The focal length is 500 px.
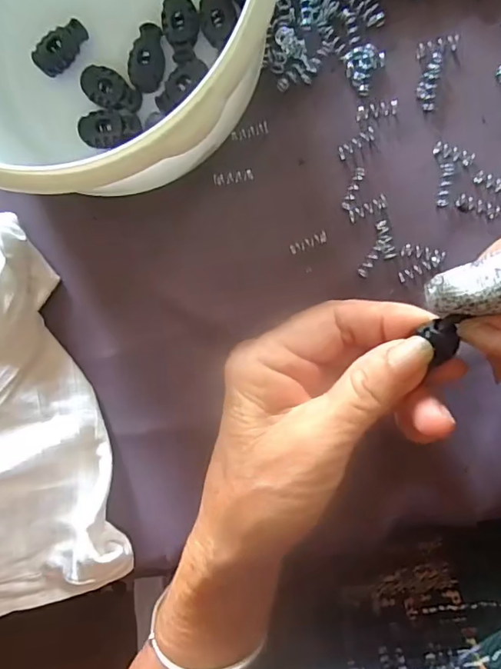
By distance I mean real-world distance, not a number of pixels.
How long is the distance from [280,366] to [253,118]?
0.404 ft

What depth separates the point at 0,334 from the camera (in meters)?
0.237

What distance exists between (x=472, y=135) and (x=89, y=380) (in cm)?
21.8

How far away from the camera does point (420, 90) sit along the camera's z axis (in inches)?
9.11

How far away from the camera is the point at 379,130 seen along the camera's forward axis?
0.776ft

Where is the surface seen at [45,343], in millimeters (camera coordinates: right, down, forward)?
(-101, 4, 250)

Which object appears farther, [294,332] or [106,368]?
[106,368]

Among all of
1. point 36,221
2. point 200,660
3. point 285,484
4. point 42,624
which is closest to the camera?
point 285,484

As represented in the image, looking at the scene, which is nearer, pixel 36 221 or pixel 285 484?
pixel 285 484

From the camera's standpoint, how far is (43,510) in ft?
0.821

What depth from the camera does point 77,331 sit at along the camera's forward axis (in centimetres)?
25.9

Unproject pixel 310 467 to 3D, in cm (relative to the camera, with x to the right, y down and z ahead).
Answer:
(2.2, 4.9, 18.6)

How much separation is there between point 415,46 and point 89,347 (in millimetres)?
212

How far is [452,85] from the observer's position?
23.1 centimetres

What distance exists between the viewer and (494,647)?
223 millimetres

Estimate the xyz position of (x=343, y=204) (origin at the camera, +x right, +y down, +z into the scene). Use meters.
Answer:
(0.044, -0.061, 0.238)

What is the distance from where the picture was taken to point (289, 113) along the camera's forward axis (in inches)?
9.44

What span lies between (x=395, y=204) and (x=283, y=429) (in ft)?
0.396

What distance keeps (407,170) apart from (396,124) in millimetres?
22

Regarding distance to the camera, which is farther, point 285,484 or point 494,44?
point 494,44

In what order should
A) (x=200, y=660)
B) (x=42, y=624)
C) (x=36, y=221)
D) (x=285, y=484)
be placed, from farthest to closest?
(x=42, y=624) > (x=36, y=221) > (x=200, y=660) > (x=285, y=484)

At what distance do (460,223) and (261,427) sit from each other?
0.441ft

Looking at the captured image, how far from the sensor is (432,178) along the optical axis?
23.4 cm
